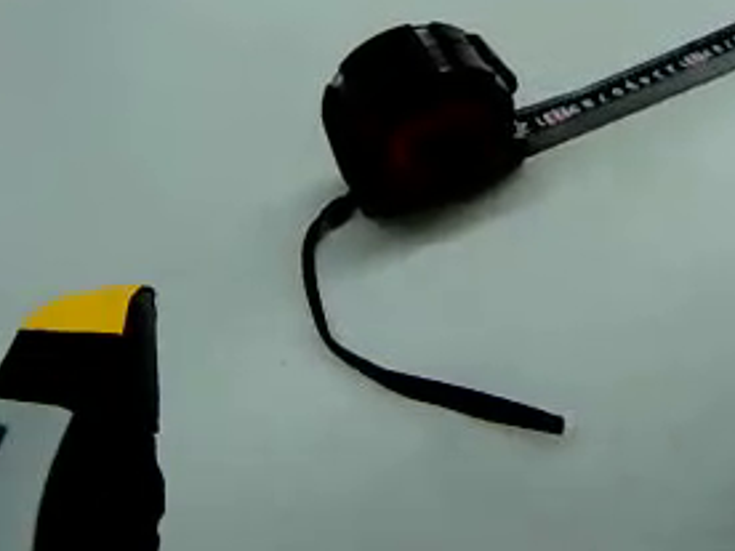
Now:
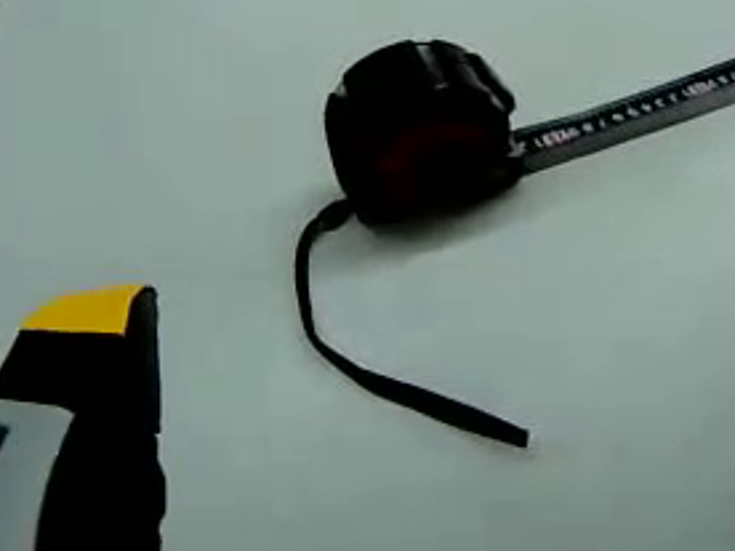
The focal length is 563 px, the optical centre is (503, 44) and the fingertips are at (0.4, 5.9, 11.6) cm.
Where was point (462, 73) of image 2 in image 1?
[464, 54]
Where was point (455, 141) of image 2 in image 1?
[461, 124]
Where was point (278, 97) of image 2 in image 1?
[268, 93]
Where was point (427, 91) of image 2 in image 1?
[430, 75]
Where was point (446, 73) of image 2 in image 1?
[447, 55]
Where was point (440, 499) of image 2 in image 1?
[447, 493]
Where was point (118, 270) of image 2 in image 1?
[115, 276]
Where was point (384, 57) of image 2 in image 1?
[382, 43]
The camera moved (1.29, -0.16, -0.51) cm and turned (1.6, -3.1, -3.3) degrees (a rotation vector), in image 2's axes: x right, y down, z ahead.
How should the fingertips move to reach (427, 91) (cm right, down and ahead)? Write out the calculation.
Match in image 1: (430, 75)
Lens distortion: small
With the camera's turn undone = (430, 75) rotated by (-1.6, 3.1, 3.3) degrees = (459, 87)
Shift in x = 459 - 427 = 32 px
Pixels from centre = 459 - 503 = -44 px
Depth = (focal length * move right - pixels from centre * move ahead) / shift = (563 * 1.29 - (-44) * (-0.51)) / 32 = (726.27 - 22.44) / 32 = 703.83 / 32 = 22.0 cm
Right of the camera = (x - centre x) * depth / focal length = (427 - 503) * 22.0 / 563 = -3.0 cm
Down from the camera = (y - centre y) * depth / focal length = (91 - 44) * 22.0 / 563 = 1.8 cm
From the fingertips = (right, down, depth) - fingertips = (-3.0, 1.8, 22.0) - (0.4, 5.9, 11.6) = (-3.4, -4.1, 10.4) cm
If I closed now, would that point be between the fingertips? no
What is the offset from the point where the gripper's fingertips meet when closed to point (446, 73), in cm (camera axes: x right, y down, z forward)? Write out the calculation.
Match in image 1: (447, 55)
Lens distortion: small
With the camera's turn undone = (447, 55) rotated by (-1.6, 3.1, 3.3) degrees = (477, 68)
Shift in x = 477 - 446 = 31 px
Pixels from centre = 477 - 503 = -26 px
Depth = (focal length * move right - pixels from centre * move ahead) / shift = (563 * 1.29 - (-26) * (-0.51)) / 31 = (726.27 - 13.26) / 31 = 713.01 / 31 = 23.0 cm
Right of the camera = (x - centre x) * depth / focal length = (446 - 503) * 23.0 / 563 = -2.3 cm
Down from the camera = (y - centre y) * depth / focal length = (73 - 44) * 23.0 / 563 = 1.2 cm
From the fingertips = (right, down, depth) - fingertips = (-2.3, 1.2, 23.0) - (0.4, 5.9, 11.6) = (-2.7, -4.7, 11.4) cm
If I closed now, would that point be between the fingertips? no
